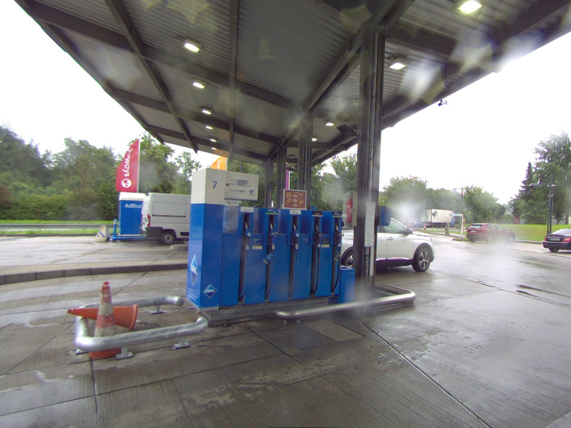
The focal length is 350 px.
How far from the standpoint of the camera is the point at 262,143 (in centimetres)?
2010

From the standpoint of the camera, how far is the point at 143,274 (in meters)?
8.69

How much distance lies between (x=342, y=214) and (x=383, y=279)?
9.66ft

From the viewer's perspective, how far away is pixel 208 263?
4.64m

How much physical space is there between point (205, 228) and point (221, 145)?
18267mm

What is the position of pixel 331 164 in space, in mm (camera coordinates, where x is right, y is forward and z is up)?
(8625, 65359, 8807)

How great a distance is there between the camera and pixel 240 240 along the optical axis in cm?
488

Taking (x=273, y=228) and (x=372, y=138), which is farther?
(x=372, y=138)

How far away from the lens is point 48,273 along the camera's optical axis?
8.08m

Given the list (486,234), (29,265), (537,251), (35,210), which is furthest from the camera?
(35,210)

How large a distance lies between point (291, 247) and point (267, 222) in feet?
1.88

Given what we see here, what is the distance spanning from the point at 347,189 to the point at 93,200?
39.4 metres

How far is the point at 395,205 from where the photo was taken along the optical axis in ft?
241

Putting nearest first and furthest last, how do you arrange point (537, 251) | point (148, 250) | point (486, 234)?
point (148, 250) < point (537, 251) < point (486, 234)

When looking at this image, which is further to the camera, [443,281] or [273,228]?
[443,281]

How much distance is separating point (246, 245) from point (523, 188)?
51242mm

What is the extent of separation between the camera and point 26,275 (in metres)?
7.83

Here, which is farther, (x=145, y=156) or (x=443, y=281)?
(x=145, y=156)

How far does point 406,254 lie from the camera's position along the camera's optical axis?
9.56 meters

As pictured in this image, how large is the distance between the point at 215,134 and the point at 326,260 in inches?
637

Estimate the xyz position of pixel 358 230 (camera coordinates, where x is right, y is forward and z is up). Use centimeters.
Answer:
(135, 639, -30)

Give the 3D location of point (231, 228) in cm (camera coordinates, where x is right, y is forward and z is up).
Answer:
(-75, 499, -20)

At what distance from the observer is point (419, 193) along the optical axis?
74.5m
